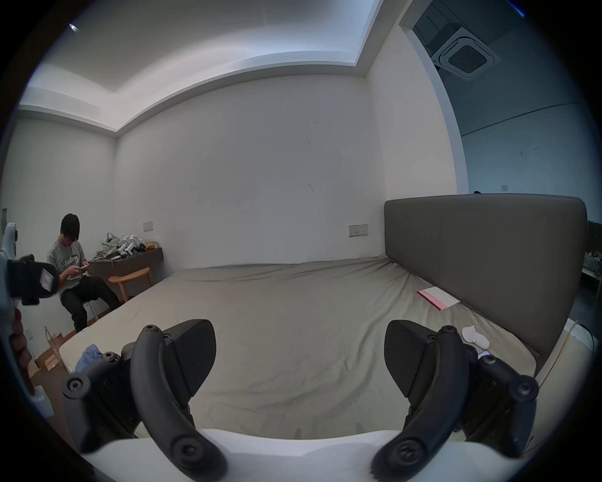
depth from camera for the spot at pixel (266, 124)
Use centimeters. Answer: 136.4 cm
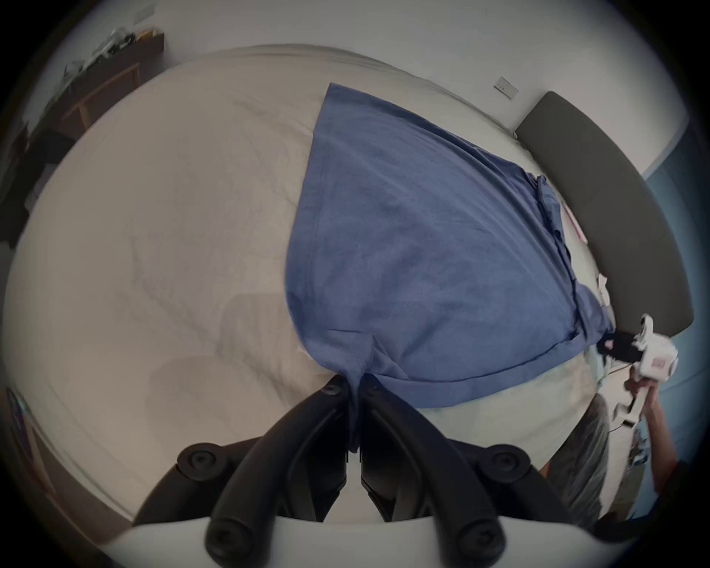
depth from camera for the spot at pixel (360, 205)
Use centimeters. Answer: 18.0 cm
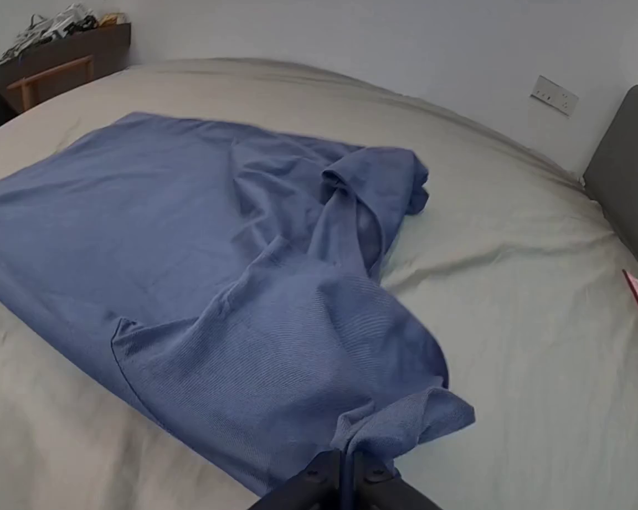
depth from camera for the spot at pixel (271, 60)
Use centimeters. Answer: 122.6 cm
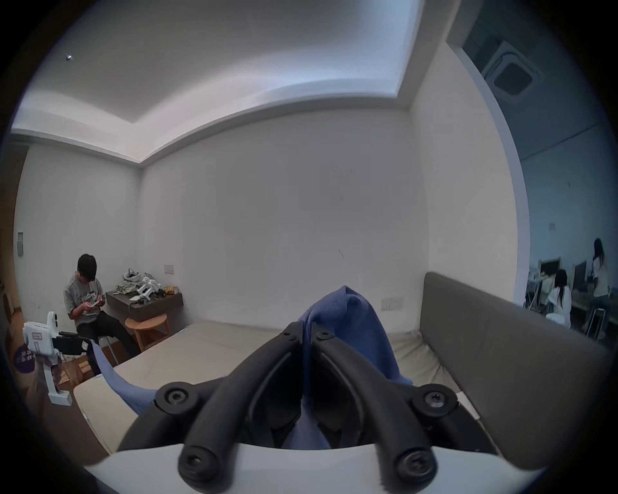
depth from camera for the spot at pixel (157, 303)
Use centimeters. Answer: 127.9 cm
